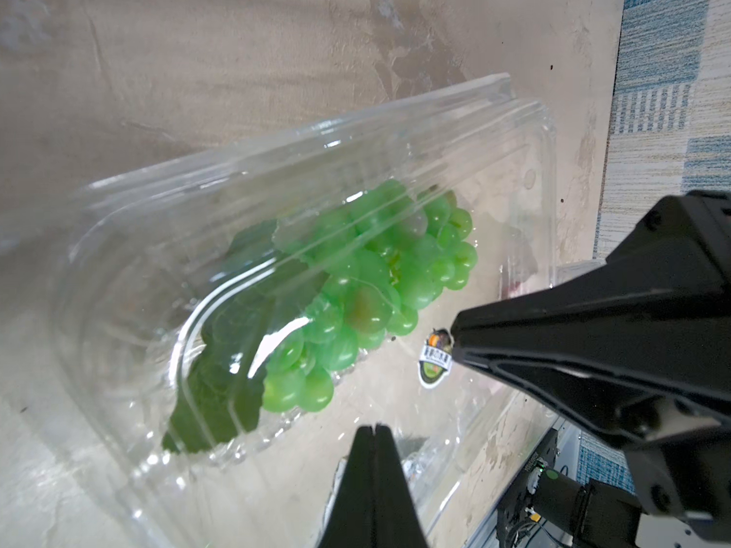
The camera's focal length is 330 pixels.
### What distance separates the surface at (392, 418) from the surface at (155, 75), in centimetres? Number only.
22.5

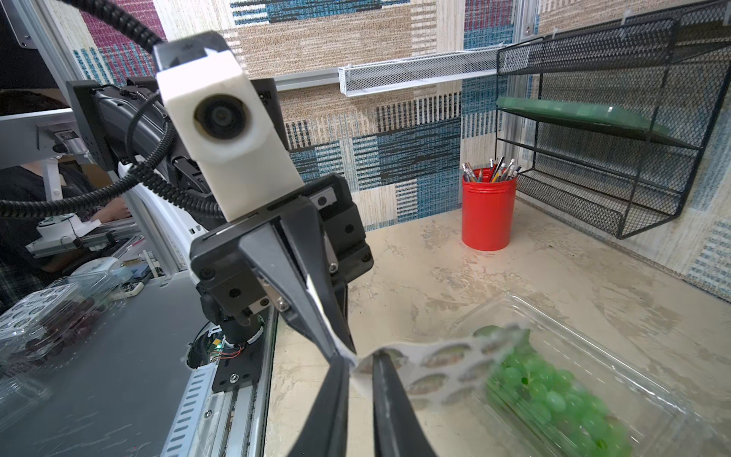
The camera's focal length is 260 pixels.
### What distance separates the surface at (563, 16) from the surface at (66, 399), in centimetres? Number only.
118.9

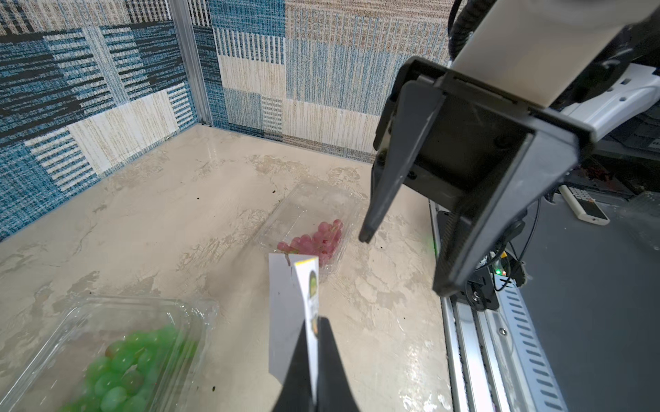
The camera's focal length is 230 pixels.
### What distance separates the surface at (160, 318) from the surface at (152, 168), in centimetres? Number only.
36.4

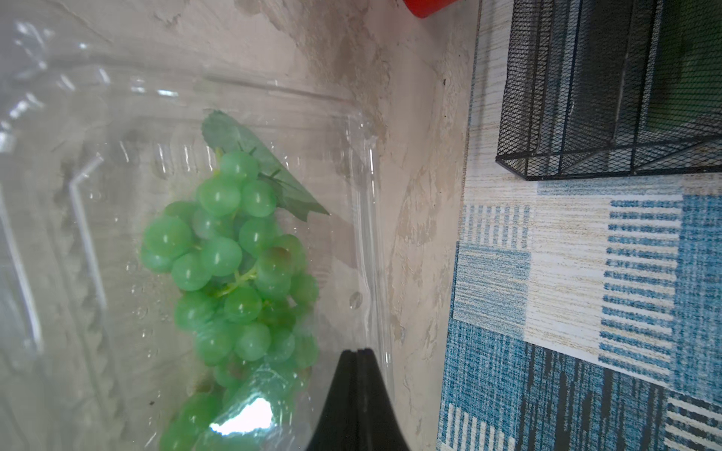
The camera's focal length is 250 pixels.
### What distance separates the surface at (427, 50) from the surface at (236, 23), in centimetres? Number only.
25.9

